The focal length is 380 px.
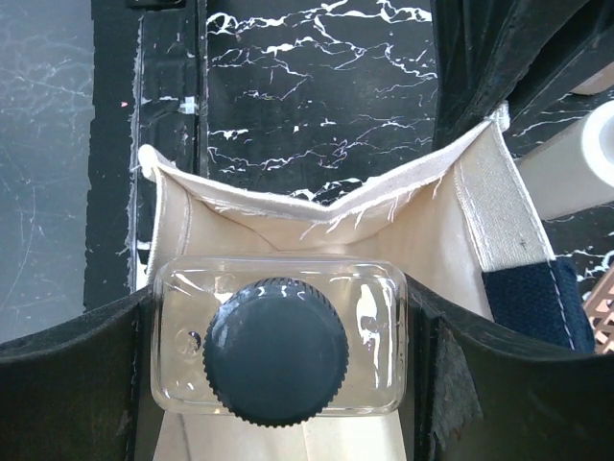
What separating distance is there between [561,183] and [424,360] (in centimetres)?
27.8

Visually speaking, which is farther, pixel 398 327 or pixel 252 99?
pixel 252 99

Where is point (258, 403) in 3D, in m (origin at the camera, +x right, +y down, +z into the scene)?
(-0.011, 0.039, 0.087)

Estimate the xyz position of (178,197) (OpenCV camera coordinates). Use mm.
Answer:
(-51, -14, 148)

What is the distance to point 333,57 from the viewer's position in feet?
1.361

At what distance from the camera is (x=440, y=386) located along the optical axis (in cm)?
8.9

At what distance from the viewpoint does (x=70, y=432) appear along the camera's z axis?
69 mm

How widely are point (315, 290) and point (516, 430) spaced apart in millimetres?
50

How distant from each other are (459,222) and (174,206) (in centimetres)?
11.6

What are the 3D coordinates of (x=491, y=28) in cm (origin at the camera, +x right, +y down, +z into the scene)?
(5.8, -6.5, 11.7)

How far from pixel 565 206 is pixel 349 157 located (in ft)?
0.665

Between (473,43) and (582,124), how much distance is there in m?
0.207

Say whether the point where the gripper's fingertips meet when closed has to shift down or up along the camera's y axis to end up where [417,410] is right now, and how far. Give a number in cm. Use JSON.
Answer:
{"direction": "down", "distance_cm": 3.3}

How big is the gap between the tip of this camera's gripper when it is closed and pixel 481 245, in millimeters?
78

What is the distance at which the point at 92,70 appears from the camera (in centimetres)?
42.8

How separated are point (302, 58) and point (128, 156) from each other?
22.0 cm

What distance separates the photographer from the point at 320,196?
395mm

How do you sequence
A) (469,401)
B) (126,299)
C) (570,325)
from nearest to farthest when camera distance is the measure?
(469,401), (126,299), (570,325)

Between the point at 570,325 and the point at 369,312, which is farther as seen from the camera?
the point at 570,325

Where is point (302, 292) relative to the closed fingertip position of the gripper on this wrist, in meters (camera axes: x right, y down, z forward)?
(0.007, -0.003, -0.058)

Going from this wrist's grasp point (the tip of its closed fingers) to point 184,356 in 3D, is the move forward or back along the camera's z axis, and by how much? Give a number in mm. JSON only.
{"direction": "back", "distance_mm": 41}

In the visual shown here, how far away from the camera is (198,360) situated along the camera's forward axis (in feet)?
0.352

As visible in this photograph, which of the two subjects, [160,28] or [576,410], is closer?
[576,410]

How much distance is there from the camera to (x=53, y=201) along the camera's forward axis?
409 mm

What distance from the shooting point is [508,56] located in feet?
0.364

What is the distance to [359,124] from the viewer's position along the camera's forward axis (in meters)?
0.403

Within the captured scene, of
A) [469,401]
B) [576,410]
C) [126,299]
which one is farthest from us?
[126,299]
